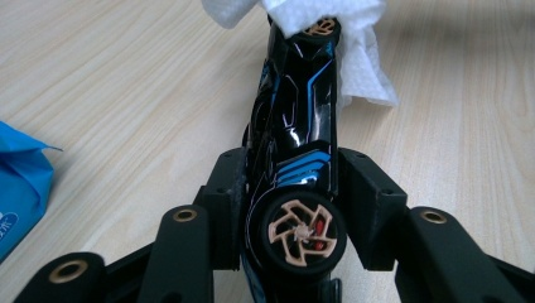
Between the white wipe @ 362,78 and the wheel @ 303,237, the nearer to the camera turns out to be the wheel.
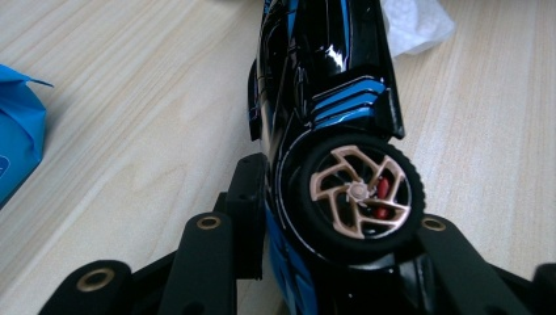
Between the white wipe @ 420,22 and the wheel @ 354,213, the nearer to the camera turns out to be the wheel.
